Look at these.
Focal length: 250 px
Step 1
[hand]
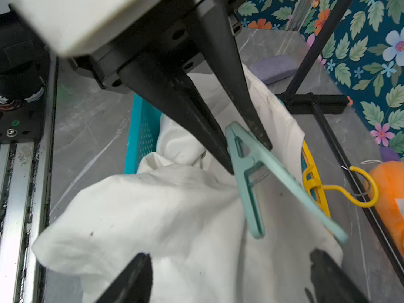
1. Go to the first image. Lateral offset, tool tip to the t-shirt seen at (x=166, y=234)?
Roughly 53 mm to the left for the t-shirt seen at (x=166, y=234).
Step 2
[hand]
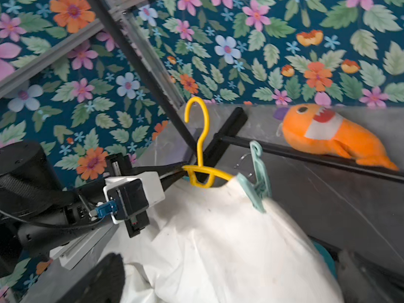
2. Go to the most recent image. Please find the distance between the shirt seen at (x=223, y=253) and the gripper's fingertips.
About 185 mm.
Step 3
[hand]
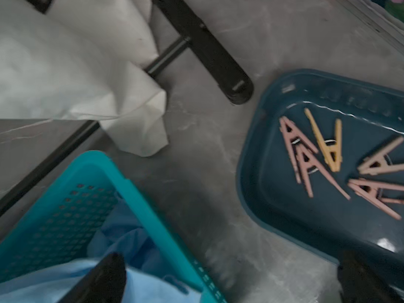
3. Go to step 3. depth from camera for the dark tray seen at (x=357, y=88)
Its depth is about 274 mm.
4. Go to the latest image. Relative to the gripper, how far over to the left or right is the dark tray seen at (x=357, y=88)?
It's 143 mm to the right.
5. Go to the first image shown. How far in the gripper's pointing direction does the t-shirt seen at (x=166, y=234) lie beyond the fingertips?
Estimated 92 mm.
